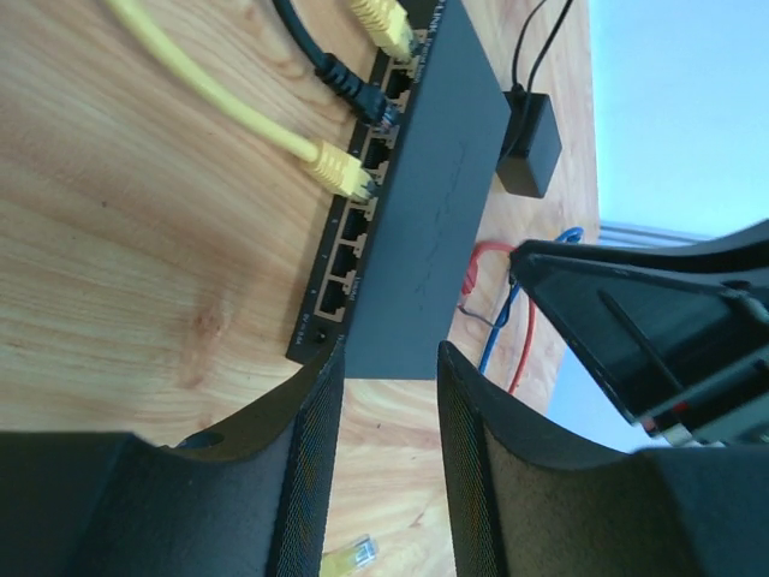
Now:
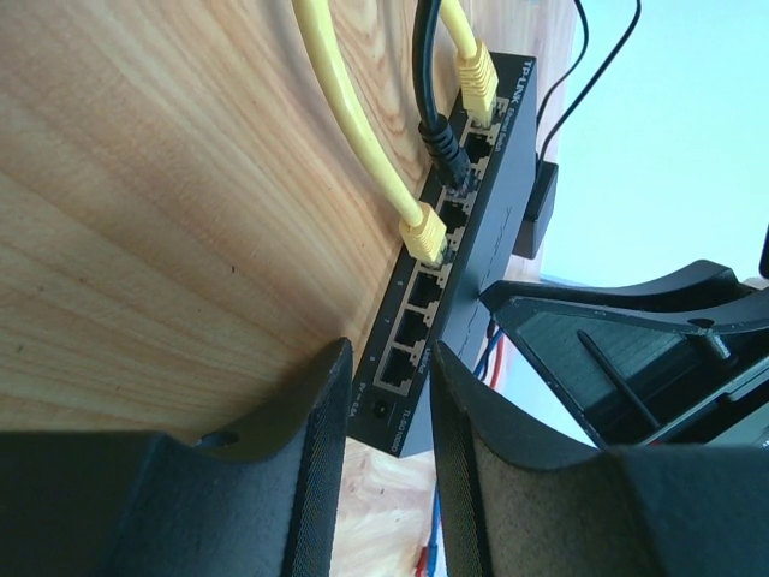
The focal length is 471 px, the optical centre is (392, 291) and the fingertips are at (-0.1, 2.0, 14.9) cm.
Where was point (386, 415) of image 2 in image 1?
[325, 340]
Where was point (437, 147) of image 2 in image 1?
[335, 85]
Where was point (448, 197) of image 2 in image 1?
[374, 135]
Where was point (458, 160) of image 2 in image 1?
[365, 96]
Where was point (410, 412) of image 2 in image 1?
[344, 336]
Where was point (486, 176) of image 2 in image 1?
[407, 108]
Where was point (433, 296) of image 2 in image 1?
[361, 229]
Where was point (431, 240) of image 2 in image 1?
[337, 174]
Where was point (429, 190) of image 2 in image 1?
[358, 131]
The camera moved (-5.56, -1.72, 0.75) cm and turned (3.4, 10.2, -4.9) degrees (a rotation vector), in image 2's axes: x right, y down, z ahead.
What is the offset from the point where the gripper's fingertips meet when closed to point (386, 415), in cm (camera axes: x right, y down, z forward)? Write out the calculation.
In image 1: (325, 340)
Lens distortion: small
Without the rotation = (325, 340) rotated by (-3.4, -10.2, 4.9) degrees = (230, 361)
Disparity in x = 230 - 386 = -156 px
Pixels from centre = 230 - 392 = -162 px
Depth = (focal length * move right - pixels from centre * move ahead) / disparity = (471 * (-5.56) - (-162) * 0.75) / (-156) = (-2618.76 - (-121.5)) / (-156) = -2497.26 / (-156) = 16.0 cm
Right of the camera = (x - centre x) * depth / focal length = (386 - 392) * 16.0 / 471 = -0.2 cm
Down from the camera = (y - centre y) * depth / focal length = (415 - 291) * 16.0 / 471 = 4.2 cm
From the fingertips = (right, down, depth) - fingertips = (-0.2, 4.2, 16.0) - (-0.1, 2.0, 14.9) = (-0.1, 2.2, 1.1) cm
Between the fingers? no
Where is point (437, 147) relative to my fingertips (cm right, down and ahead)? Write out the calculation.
In image 1: (335, 85)
Lens distortion: small
Without the rotation = (335, 85) rotated by (-3.4, -10.2, 4.9) degrees = (267, 103)
Disparity in x = 267 - 437 = -170 px
Pixels from centre = 267 - 392 = -125 px
Depth = (focal length * move right - pixels from centre * move ahead) / disparity = (471 * (-5.56) - (-125) * 0.75) / (-170) = (-2618.76 - (-93.75)) / (-170) = -2525.01 / (-170) = 14.9 cm
Right of the camera = (x - centre x) * depth / focal length = (437 - 392) * 14.9 / 471 = 1.4 cm
Down from the camera = (y - centre y) * depth / focal length = (147 - 291) * 14.9 / 471 = -4.6 cm
From the fingertips = (right, down, depth) - fingertips = (1.4, -4.6, 14.9) - (-0.1, 2.0, 14.9) = (1.5, -6.6, 0.0) cm
Between the fingers? no
